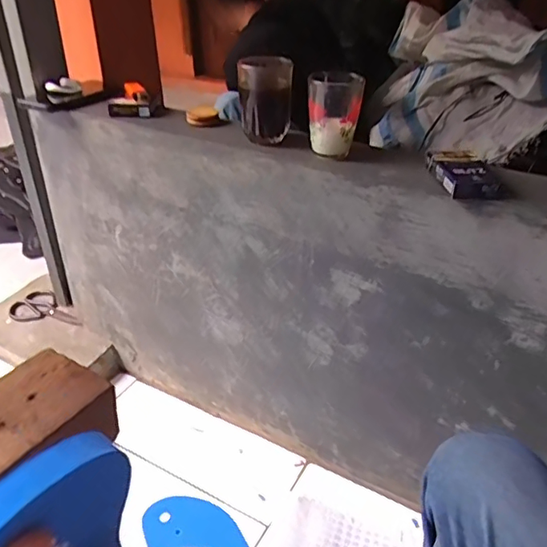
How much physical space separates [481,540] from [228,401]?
60.4 cm

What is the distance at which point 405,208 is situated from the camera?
23.59 inches

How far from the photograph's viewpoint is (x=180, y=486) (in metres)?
0.863

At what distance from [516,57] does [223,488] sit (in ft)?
5.359

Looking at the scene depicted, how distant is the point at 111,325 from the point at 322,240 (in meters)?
0.540

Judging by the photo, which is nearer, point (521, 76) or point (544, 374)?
point (544, 374)

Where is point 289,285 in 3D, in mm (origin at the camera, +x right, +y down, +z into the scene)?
(23, 18, 749)

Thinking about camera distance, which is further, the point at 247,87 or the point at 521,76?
the point at 521,76

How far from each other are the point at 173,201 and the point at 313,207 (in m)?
0.238

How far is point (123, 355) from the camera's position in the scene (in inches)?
41.69

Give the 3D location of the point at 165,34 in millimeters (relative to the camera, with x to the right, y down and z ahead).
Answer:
(-520, -1155, 2532)

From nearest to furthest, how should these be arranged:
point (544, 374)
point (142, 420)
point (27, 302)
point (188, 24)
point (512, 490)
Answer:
point (512, 490) < point (544, 374) < point (142, 420) < point (27, 302) < point (188, 24)

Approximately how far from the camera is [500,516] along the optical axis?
398 mm

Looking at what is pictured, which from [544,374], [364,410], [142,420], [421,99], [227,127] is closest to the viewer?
[544,374]

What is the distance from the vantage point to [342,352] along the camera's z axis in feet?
2.484

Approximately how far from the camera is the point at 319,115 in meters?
0.624

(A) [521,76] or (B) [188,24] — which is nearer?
(A) [521,76]

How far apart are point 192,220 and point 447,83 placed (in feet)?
4.583

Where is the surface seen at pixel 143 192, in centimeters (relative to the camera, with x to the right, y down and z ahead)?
(-20.2, -12.5, 81.5)

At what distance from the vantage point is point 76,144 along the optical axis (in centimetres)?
83.6

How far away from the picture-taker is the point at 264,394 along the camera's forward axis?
885 mm

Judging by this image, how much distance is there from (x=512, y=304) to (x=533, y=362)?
7.9 centimetres

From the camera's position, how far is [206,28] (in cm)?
240.6
